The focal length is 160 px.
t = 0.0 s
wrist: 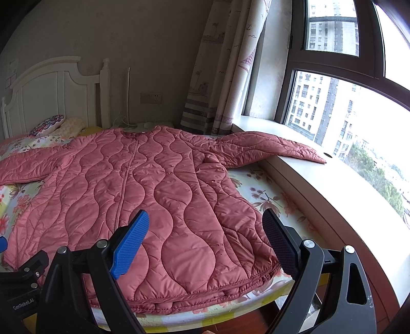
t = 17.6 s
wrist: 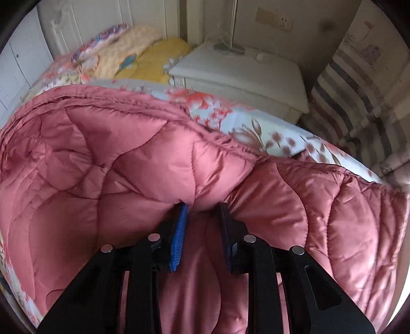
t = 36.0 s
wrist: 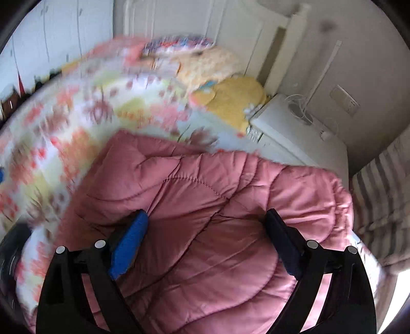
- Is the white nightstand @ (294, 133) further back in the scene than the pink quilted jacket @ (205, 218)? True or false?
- true
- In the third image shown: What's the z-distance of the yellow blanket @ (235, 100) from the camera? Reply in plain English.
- It's about 63.4 cm away.
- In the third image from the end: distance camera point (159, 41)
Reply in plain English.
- Somewhere near 90.0 cm.
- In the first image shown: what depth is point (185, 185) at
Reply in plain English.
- About 35.3 cm from the camera.
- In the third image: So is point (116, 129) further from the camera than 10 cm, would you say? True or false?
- true
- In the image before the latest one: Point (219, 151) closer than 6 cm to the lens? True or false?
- false
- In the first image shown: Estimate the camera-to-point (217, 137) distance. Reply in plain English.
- It's about 70.6 cm away.
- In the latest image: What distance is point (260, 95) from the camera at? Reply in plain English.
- Depth: 69.8 cm.
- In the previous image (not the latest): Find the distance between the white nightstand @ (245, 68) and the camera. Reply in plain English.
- Somewhere near 53.6 cm.
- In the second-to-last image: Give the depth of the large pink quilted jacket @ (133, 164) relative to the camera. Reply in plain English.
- About 11.5 cm.
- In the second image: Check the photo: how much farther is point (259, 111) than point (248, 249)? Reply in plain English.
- That's about 15.0 cm.
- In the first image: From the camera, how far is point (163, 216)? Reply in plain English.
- About 26.8 cm from the camera.
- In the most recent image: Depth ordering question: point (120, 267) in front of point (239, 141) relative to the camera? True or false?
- true
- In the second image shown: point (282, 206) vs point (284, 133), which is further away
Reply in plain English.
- Point (284, 133) is farther.
